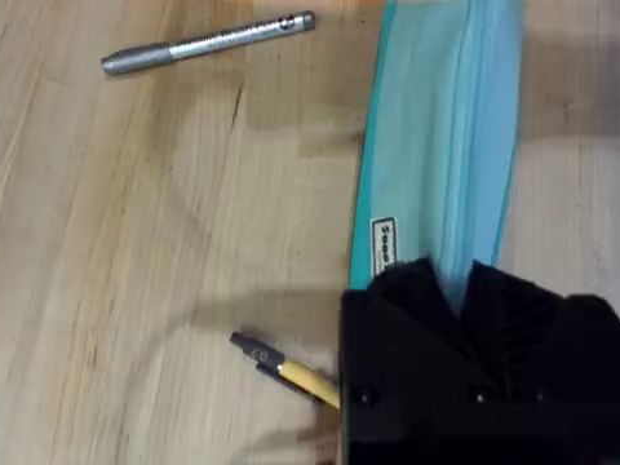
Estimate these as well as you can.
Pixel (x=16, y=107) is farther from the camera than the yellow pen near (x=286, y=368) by 2.4 in.
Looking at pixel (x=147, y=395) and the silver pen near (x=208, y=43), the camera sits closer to pixel (x=147, y=395).
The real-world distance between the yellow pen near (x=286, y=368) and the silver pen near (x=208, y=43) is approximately 8.4 in.
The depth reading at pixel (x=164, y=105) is 12.4 in.
